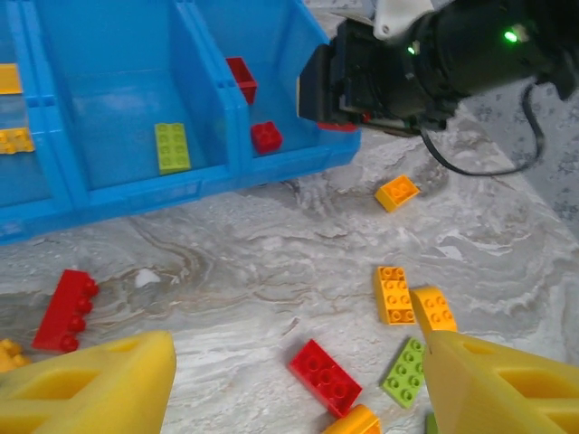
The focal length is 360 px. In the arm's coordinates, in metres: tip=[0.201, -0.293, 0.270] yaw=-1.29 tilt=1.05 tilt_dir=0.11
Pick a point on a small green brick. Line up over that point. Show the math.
Small green brick: at (403, 383)
Where the gripper would land: (214, 416)
Offset right in the image: about 0.177 m
Offset up in the image: about 0.031 m
Image right, in the arm's axes = (cos(yaw), sin(yaw)) = (cos(-1.29), sin(-1.29)) = (0.277, -0.961)
Image up, in the arm's axes = (-sin(yaw), cos(yaw)) = (0.961, 0.277)
Move = offset right * image right + offset up * image up = 0.177 * (0.277, -0.961) + 0.031 * (0.961, 0.277) = (0.079, -0.162) m
New position = tip + move = (0.201, -0.293) + (0.079, -0.162) = (0.280, -0.455) m
Length of the move = sqrt(0.079^2 + (-0.162)^2) = 0.180 m
Already lined up (within 0.02 m)? 0.180 >= 0.02, so no
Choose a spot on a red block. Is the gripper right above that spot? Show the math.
Red block: at (63, 321)
Where the gripper would land: (214, 416)
Offset right in the image: about -0.126 m
Offset up in the image: about 0.059 m
Image right, in the arm's axes = (cos(yaw), sin(yaw)) = (cos(-1.29), sin(-1.29)) = (0.277, -0.961)
Image up, in the arm's axes = (-sin(yaw), cos(yaw)) = (0.961, 0.277)
Move = offset right * image right + offset up * image up = -0.126 * (0.277, -0.961) + 0.059 * (0.961, 0.277) = (0.022, 0.137) m
New position = tip + move = (0.201, -0.293) + (0.022, 0.137) = (0.223, -0.156) m
Length of the move = sqrt(0.022^2 + 0.137^2) = 0.139 m
Lined up (within 0.02 m)? 0.139 >= 0.02, so no
